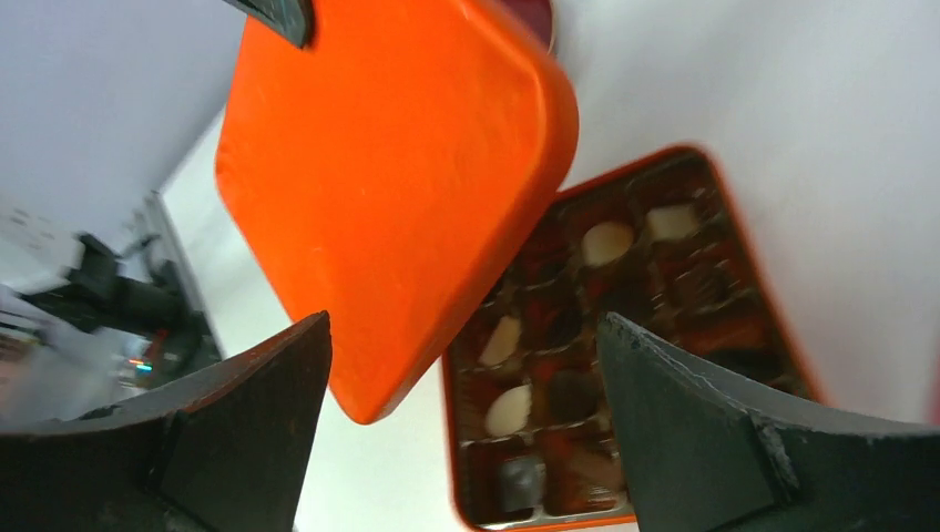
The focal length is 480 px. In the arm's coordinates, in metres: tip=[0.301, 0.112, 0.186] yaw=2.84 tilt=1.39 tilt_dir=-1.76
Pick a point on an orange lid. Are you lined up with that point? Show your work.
Orange lid: pixel (396, 146)
Spot straight below the gripper: (595, 399)
Gap right in the image ≈ -0.016 m
Gap up in the image ≈ 0.063 m
Image right, in the arm's axes = (cos(yaw), sin(yaw)) = (cos(2.84), sin(2.84)) = (-0.955, 0.297)
Image up, in the arm's axes = (-sin(yaw), cos(yaw)) = (-0.297, -0.955)
Move = gap right × image right + gap up × image up = -0.016 × (-0.955, 0.297) + 0.063 × (-0.297, -0.955) = (-0.003, -0.065) m
Target = tip + move = (0.301, 0.112) + (-0.003, -0.065) = (0.298, 0.047) m
Length of the move = √((-0.003)² + (-0.065)²) = 0.065 m
Lined up (within 0.02 m)? 0.065 ≥ 0.02, so no
